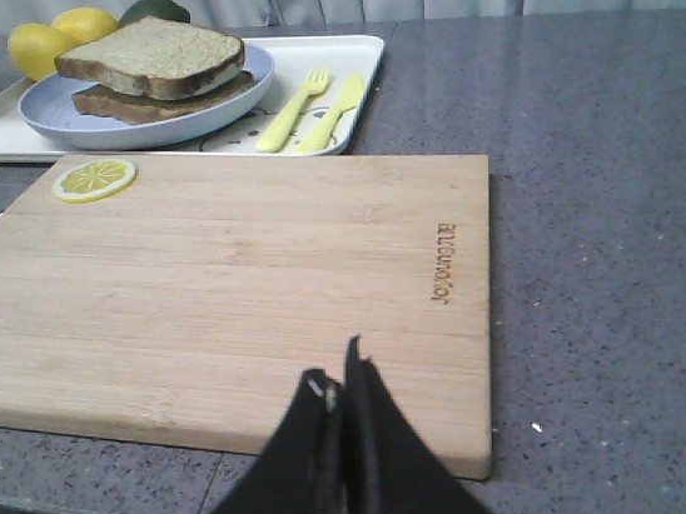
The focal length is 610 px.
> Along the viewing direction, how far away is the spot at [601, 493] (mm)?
around 246 mm
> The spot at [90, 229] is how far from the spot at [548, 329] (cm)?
around 28.7 cm
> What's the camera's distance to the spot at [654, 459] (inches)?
around 10.1 in
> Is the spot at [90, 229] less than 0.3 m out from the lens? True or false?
false
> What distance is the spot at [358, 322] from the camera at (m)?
around 0.309 m
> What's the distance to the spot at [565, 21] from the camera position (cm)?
around 68.1 cm
